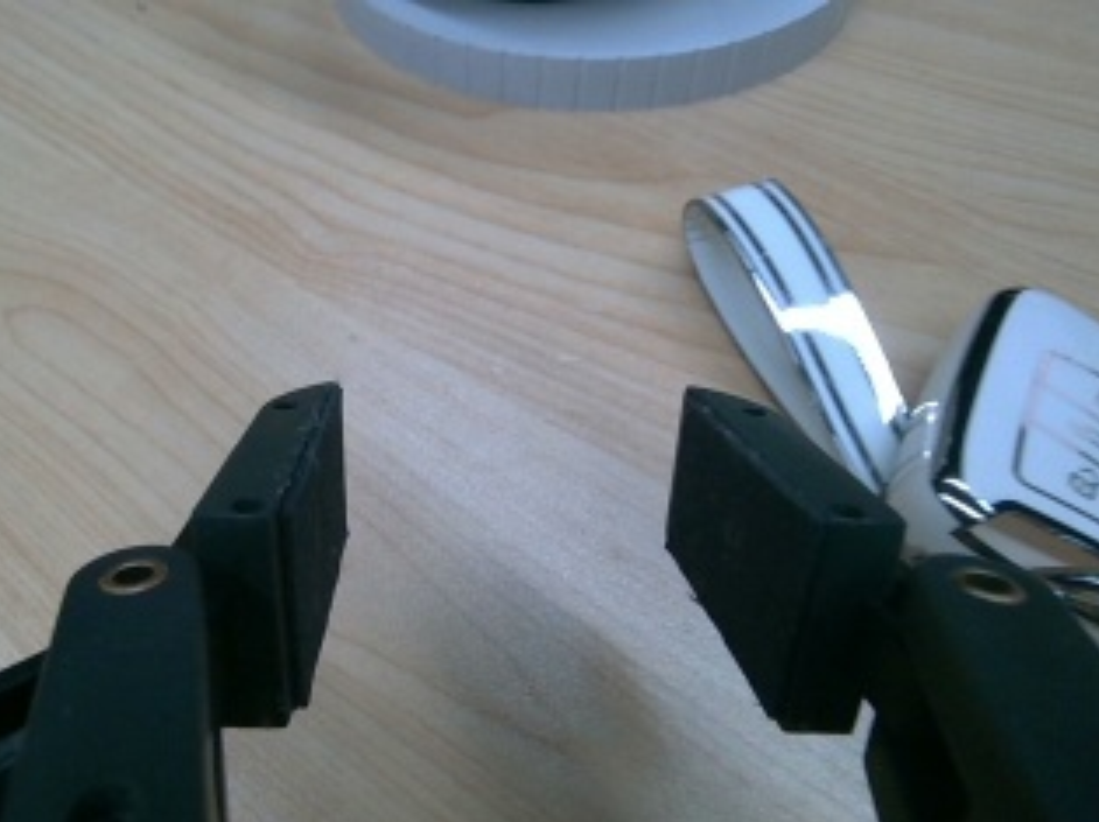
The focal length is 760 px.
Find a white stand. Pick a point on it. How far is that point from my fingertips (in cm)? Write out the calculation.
Where the fingertips would meet: at (506, 463), depth ≈ 11.2 cm
White stand: at (565, 54), depth ≈ 19.7 cm
Forward = object depth - fingertip depth = 19.7 - 11.2 = 8.5 cm
Right of the fingertips ≈ 2.2 cm
Down from the fingertips ≈ -10.1 cm
Distance = √(forward² + right² + down²) = √(8.5² + 2.2² + (-10.1)²) = 13.4 cm
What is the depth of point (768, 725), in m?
0.118
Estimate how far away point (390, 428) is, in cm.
15.2
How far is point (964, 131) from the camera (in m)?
0.194
